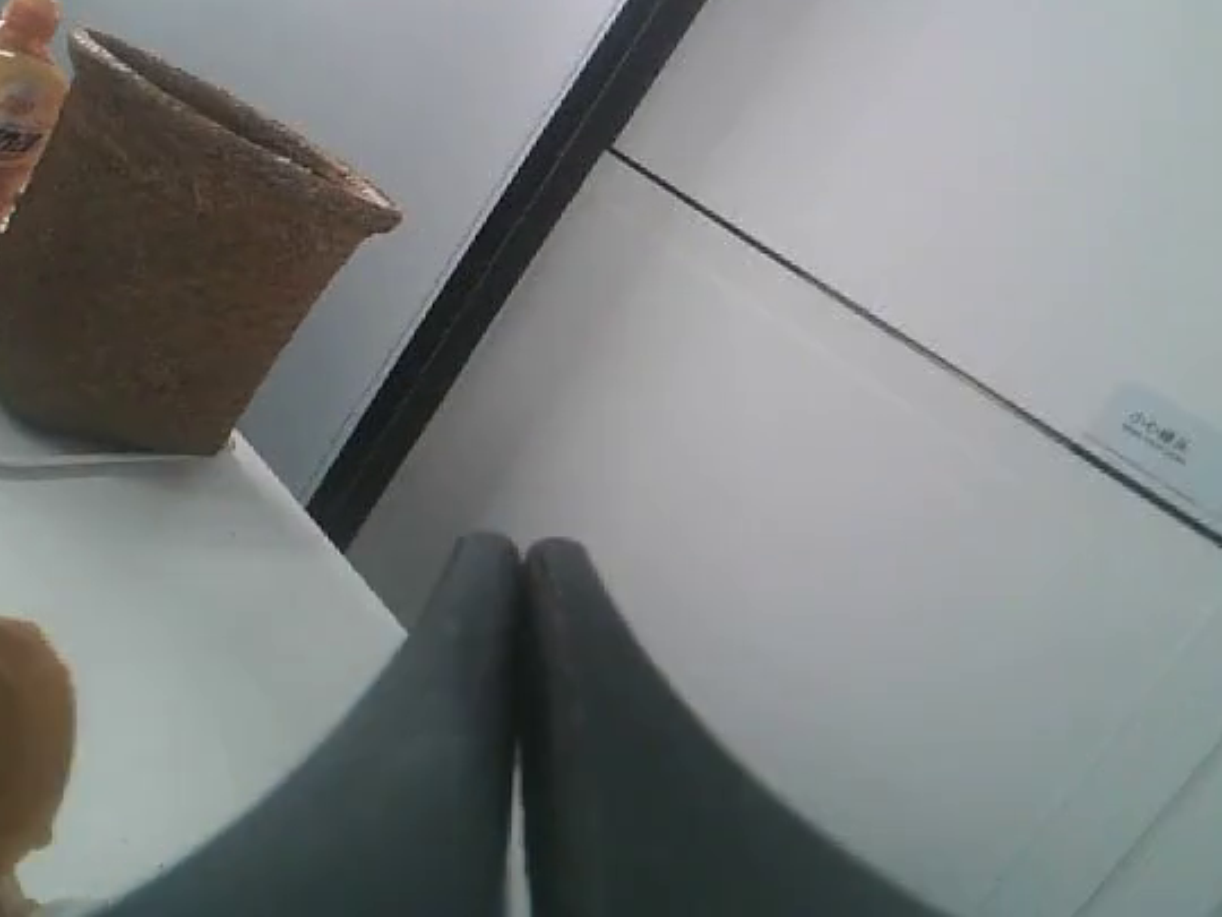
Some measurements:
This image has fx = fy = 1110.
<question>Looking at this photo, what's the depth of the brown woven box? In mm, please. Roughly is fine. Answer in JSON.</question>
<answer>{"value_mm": 738}</answer>
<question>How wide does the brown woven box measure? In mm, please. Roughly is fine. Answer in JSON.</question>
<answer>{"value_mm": 204}</answer>
